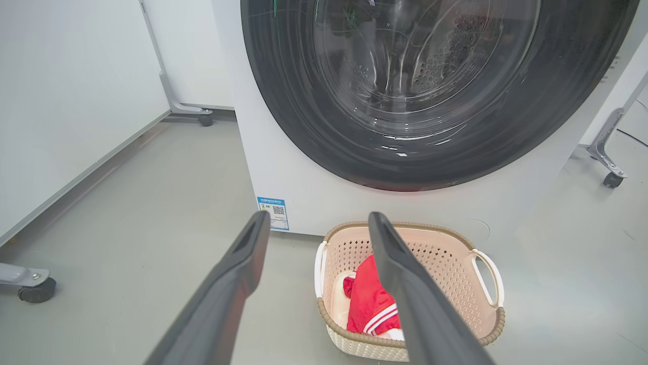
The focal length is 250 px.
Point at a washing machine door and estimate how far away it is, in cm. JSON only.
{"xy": [405, 167], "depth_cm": 40.4}
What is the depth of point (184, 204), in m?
0.71
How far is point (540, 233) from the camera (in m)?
0.64
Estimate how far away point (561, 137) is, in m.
0.36
